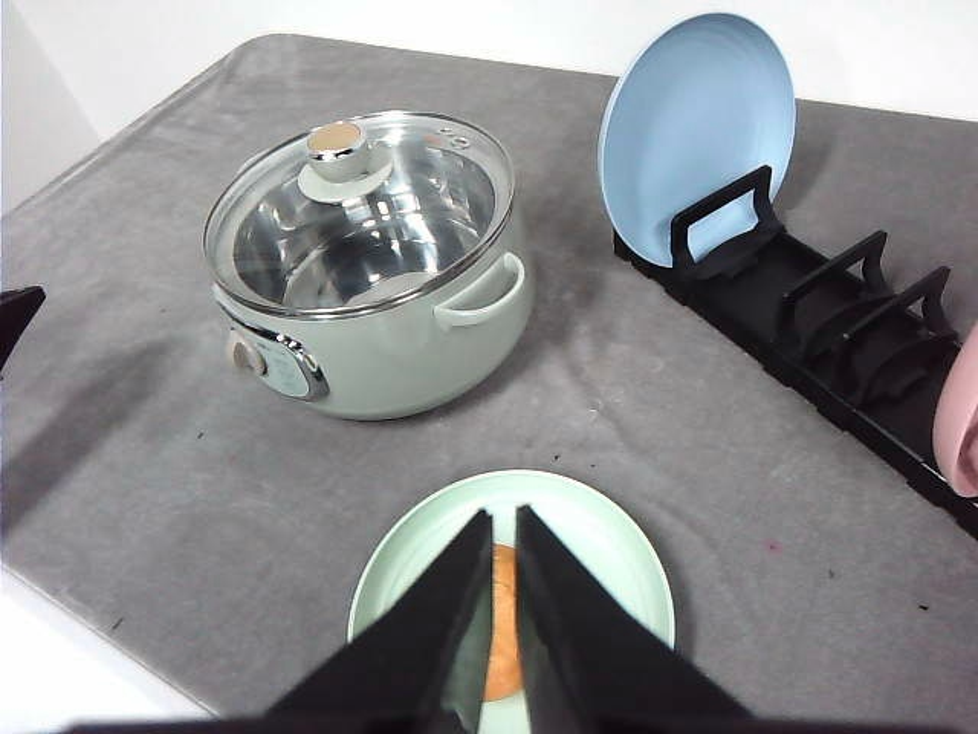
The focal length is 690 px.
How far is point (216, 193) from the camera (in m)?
0.811
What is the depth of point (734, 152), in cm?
60.0
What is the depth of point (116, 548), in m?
0.522
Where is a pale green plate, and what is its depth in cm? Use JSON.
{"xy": [589, 523], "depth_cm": 46.6}
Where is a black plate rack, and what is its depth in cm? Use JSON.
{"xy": [880, 347], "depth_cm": 52.8}
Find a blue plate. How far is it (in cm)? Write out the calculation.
Location: (700, 110)
Edge pixels: (602, 192), (786, 69)
Span in pixels = sqrt((786 - 602)^2 + (192 - 69)^2) = 221 px
Actual span: about 18.7 cm
Distance = focal length * actual span / span in pixels = 690 * 18.7 / 221 = 58.4 cm
